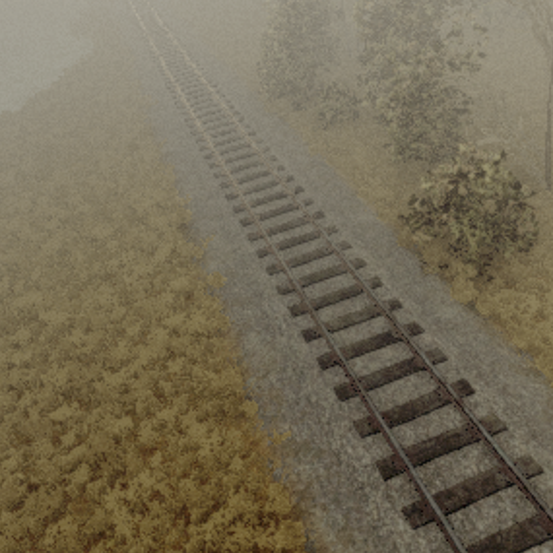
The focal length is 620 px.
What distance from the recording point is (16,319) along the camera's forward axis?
18.7 m

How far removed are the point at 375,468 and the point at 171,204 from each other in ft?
43.7

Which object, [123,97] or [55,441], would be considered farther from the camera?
[123,97]

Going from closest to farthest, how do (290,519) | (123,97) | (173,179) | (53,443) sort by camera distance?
(290,519) < (53,443) < (173,179) < (123,97)

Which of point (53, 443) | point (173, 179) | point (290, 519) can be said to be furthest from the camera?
point (173, 179)

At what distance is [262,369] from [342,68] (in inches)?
856

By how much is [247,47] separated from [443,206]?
27.6 meters

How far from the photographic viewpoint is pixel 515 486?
1139 cm

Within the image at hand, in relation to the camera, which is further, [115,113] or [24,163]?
[115,113]

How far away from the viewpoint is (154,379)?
1599cm

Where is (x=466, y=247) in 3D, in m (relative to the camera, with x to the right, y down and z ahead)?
(5.41, -0.97, 18.03)

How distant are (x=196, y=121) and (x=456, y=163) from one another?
1472 centimetres

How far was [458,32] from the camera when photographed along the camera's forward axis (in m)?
20.4

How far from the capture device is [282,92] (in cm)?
2813

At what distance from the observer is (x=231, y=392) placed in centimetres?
1477

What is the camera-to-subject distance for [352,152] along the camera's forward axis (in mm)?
23741

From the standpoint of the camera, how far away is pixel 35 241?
2227 centimetres

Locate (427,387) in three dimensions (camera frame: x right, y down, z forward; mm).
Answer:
(3073, 2126, 13379)

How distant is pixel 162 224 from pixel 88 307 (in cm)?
423

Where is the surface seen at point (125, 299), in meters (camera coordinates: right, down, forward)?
(-4.50, 0.56, 18.59)

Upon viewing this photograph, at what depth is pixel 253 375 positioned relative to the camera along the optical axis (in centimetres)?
1484

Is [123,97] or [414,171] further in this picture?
[123,97]
